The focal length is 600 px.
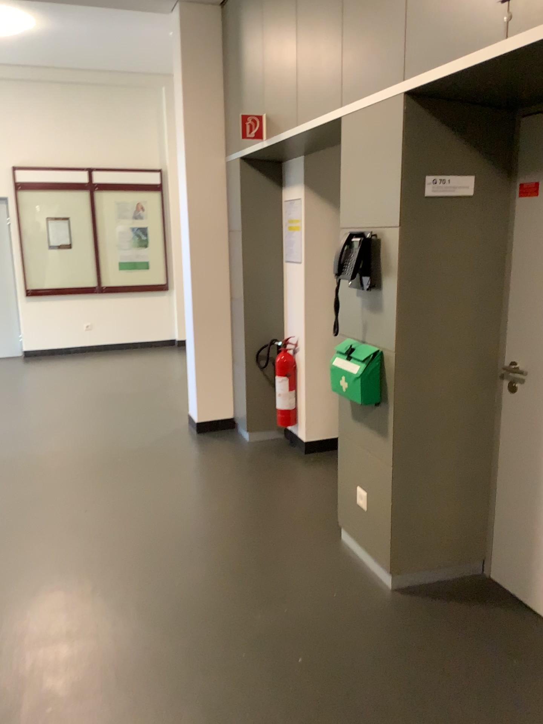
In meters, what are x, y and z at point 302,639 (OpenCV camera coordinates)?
(0.13, 1.14, 2.39)

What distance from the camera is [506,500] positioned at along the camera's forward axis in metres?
2.61

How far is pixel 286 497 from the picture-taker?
3684 millimetres

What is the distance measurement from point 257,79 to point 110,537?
2.80 meters

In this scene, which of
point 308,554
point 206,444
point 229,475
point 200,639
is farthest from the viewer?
point 206,444

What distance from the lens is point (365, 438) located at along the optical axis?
2732mm

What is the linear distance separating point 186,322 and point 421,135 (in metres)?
2.73

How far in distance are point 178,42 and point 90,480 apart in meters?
3.11

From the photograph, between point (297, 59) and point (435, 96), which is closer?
point (435, 96)

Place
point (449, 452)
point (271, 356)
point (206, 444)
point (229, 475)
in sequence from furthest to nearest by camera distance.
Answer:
point (206, 444) → point (271, 356) → point (229, 475) → point (449, 452)

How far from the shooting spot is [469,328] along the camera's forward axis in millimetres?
2531

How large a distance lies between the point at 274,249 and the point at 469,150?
2.12 metres

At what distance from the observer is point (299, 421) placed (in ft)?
14.3

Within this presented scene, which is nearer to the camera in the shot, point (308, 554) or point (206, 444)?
point (308, 554)

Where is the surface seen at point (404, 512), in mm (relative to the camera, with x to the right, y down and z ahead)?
(582, 685, 2609)

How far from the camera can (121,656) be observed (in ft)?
7.56

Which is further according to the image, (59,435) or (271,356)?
(59,435)

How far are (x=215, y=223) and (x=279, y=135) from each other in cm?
125

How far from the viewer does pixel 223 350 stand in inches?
180

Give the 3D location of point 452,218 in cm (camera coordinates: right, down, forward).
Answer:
(73, -55, 241)

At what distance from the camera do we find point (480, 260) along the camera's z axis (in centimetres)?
248

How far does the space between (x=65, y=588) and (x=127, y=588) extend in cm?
29

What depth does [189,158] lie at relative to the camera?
441cm
